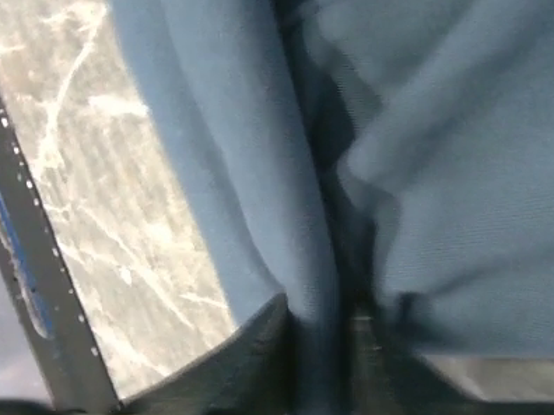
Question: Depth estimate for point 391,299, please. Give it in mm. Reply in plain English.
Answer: The camera is separated from point 391,299 by 130 millimeters.

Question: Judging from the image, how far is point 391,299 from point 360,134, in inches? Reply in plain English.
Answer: The straight-line distance between point 391,299 and point 360,134 is 1.6 inches.

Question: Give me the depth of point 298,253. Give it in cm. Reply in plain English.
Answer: Seen from the camera, point 298,253 lies at a depth of 12.9 centimeters.

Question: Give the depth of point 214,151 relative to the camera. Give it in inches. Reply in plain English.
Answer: Point 214,151 lies at roughly 5.9 inches from the camera.

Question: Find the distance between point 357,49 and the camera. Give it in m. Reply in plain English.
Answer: Point 357,49 is at a depth of 0.122 meters.

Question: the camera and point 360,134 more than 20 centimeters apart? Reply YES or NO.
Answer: NO.

